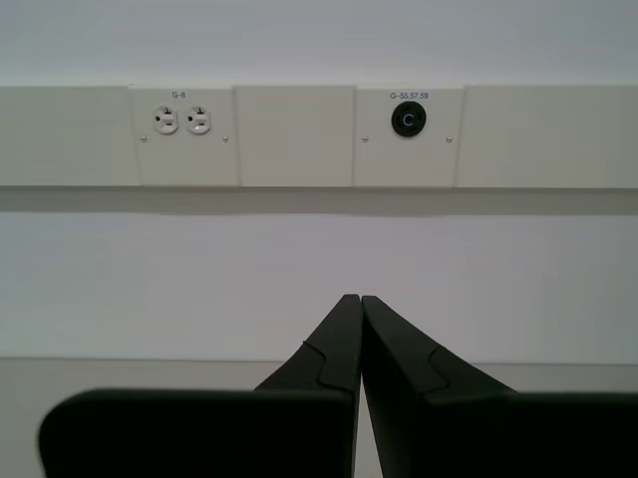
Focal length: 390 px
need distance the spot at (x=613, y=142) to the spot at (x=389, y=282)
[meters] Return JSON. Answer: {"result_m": 0.336}
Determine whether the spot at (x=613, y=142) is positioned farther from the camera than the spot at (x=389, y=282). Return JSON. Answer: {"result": false}
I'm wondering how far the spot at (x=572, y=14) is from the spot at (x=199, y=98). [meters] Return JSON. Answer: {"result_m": 0.455}
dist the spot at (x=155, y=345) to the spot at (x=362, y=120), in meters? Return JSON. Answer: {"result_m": 0.483}
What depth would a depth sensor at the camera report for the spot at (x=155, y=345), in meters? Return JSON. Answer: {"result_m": 0.631}
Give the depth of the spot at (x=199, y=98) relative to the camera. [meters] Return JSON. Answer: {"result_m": 0.453}
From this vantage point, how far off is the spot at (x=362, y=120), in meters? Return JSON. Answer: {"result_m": 0.460}
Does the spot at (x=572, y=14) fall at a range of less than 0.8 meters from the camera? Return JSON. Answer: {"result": true}
